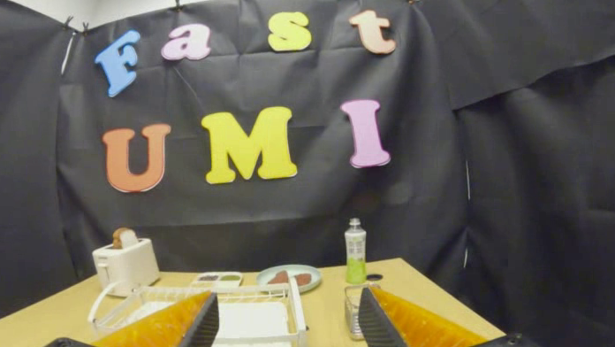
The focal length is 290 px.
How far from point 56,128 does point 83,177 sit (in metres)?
0.31

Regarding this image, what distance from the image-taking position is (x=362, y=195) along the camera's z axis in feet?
3.40

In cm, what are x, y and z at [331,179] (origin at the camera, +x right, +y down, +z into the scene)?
(8.8, 2.3, 102.4)

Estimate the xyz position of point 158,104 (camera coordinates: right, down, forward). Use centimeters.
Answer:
(-58.2, -31.7, 98.5)

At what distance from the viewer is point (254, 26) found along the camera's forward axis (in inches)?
40.76

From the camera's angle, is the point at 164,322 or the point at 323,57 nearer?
the point at 164,322

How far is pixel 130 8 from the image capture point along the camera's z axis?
103.3 centimetres

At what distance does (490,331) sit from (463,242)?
73.7cm

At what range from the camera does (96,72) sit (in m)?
0.95

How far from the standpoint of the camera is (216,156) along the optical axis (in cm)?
99.9

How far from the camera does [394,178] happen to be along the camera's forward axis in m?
1.05

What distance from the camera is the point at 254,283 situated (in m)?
0.80

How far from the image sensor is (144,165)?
96.6 centimetres

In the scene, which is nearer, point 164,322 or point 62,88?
point 164,322

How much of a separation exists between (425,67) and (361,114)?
0.40 meters

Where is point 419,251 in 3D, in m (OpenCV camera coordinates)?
(0.446, 0.348, 1.025)

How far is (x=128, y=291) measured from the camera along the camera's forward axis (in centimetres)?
60.5

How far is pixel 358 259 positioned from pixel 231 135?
2.145 feet

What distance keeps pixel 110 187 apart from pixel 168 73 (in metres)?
0.58

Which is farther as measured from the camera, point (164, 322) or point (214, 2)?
point (214, 2)

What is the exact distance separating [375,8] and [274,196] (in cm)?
107.3
